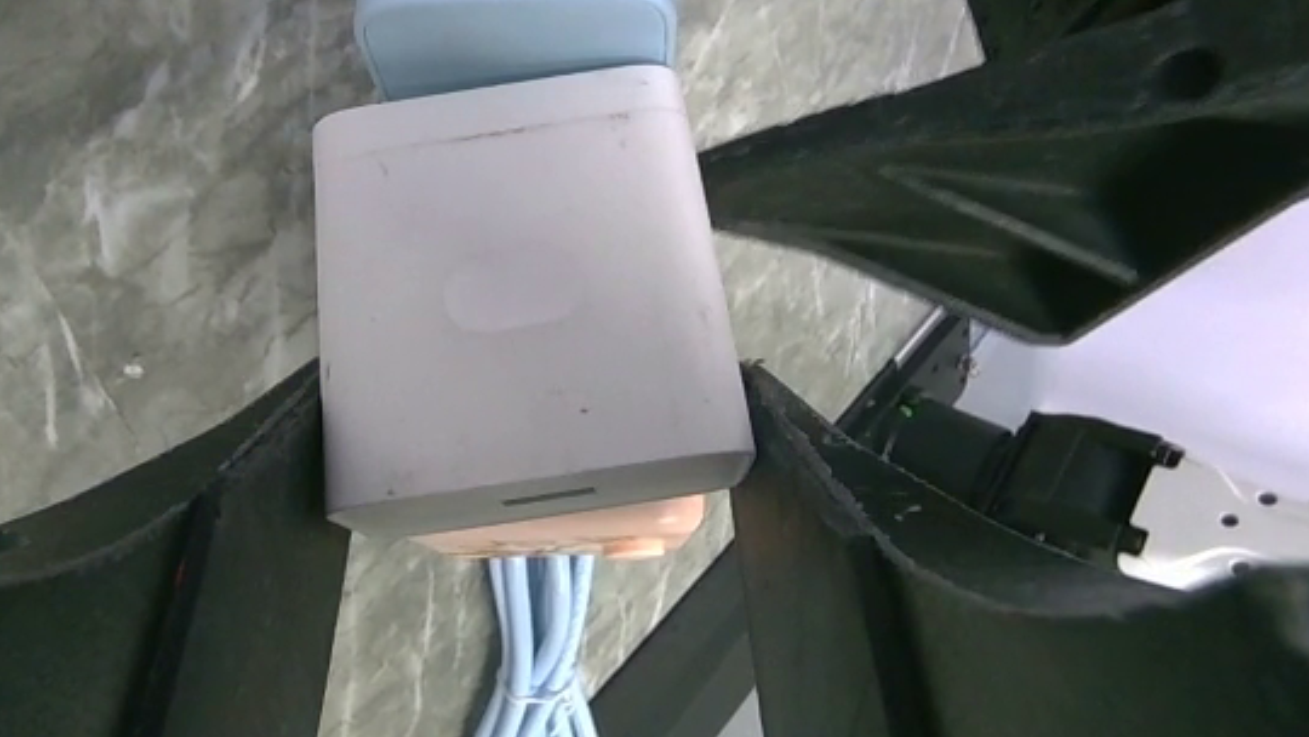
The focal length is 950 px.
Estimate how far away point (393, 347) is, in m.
0.118
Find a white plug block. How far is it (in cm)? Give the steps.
Position in the image: (527, 345)
Edges: (481, 91), (547, 517)
Span in the image = sqrt((547 - 481)^2 + (517 - 91)^2) = 431 px
Real span: about 5.7 cm
Distance = focal length * real span / span in the image = 950 * 5.7 / 431 = 12.6 cm
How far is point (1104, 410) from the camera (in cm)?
80.3
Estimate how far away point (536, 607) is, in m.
0.337
